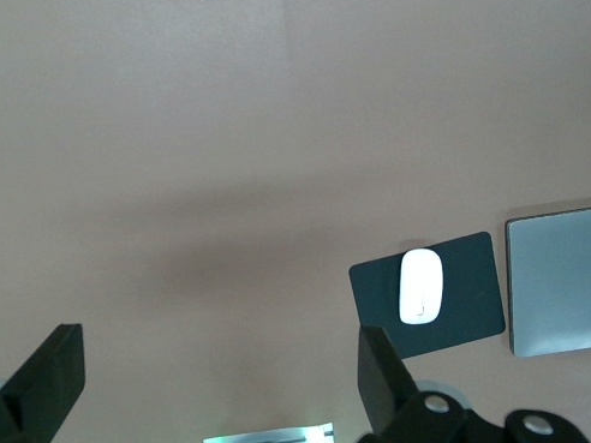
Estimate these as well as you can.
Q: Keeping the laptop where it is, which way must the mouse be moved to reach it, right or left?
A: Right.
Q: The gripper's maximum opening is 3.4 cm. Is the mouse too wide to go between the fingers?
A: Yes.
